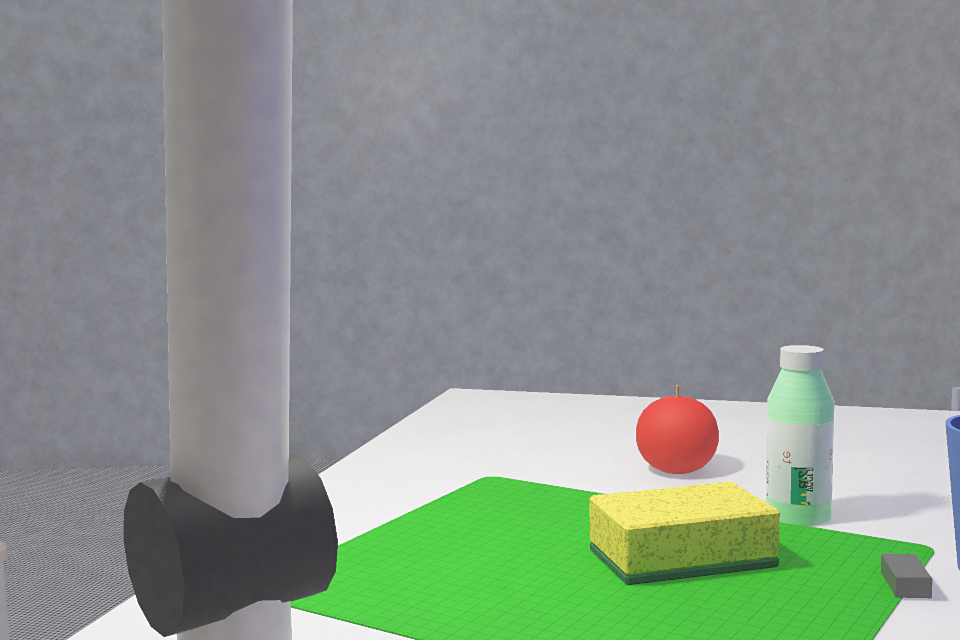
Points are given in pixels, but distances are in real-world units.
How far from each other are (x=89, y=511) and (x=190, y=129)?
138.25 inches

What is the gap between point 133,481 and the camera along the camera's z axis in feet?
13.244

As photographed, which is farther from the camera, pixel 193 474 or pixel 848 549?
pixel 848 549

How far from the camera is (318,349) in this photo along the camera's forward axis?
13.766ft

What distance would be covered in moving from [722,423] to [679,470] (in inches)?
7.84

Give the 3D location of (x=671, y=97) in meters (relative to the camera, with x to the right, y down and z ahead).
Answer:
(0.670, -0.778, 4.130)

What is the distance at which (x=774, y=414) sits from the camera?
0.850 metres

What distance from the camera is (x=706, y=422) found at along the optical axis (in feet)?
3.161

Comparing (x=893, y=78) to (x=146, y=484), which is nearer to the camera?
(x=146, y=484)

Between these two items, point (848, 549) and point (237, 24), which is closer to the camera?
point (237, 24)

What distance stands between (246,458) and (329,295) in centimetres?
370.5

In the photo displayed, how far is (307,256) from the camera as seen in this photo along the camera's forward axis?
4.143 meters

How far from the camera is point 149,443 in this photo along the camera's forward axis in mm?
4213

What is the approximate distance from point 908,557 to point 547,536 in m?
0.240

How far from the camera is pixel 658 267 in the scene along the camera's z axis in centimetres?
422.0

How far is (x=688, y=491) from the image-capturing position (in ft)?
2.640

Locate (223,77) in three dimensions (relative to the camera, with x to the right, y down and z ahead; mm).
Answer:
(-98, -93, 452)
